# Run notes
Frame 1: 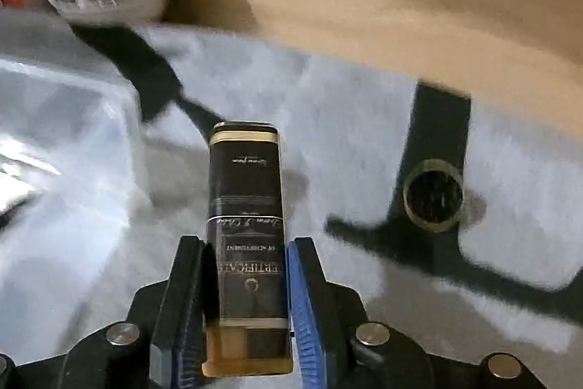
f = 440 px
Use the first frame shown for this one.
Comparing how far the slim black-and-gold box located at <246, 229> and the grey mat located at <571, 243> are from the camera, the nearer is the slim black-and-gold box.
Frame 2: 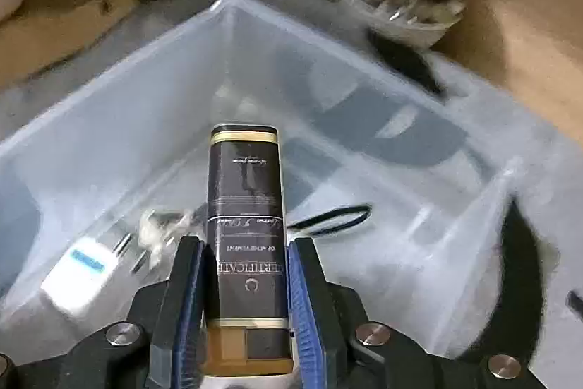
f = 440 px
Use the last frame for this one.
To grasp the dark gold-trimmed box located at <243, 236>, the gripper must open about 0.8 inches.
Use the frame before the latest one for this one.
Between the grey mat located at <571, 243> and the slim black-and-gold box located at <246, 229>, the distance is 8.2 inches.
